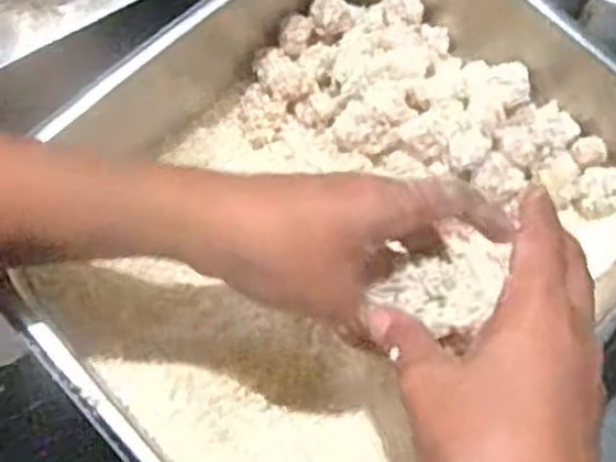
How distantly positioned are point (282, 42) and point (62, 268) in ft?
0.612

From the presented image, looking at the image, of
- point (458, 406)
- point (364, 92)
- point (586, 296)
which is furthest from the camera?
point (364, 92)

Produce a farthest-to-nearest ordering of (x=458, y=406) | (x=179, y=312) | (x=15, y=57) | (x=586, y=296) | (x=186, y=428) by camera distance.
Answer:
(x=15, y=57) → (x=179, y=312) → (x=186, y=428) → (x=586, y=296) → (x=458, y=406)

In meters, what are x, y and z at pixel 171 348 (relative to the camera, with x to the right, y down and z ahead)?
(-0.069, 0.058, 0.410)

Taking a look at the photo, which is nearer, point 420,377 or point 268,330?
point 420,377

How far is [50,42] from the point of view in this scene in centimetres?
54.6

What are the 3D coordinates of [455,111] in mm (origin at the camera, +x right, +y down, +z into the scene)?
(83, -68, 471)

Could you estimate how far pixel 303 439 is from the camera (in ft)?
1.332

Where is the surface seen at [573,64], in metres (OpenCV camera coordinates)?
(0.155, -0.099, 0.494)

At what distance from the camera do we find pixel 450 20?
0.510 metres

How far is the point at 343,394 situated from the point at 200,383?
0.245ft

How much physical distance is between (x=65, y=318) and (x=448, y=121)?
23.3 cm

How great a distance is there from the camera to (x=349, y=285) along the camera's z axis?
13.87 inches

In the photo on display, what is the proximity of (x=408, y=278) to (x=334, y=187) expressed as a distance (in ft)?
0.192

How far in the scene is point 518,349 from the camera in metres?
0.300

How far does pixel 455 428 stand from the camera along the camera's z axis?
293 millimetres

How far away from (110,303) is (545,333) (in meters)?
0.210

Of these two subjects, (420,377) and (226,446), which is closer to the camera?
(420,377)

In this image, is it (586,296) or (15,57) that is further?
(15,57)

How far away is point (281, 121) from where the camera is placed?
18.83 inches

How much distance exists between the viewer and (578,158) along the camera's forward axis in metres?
0.474

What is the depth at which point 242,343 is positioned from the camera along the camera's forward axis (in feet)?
1.371

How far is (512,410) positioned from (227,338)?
0.168 m
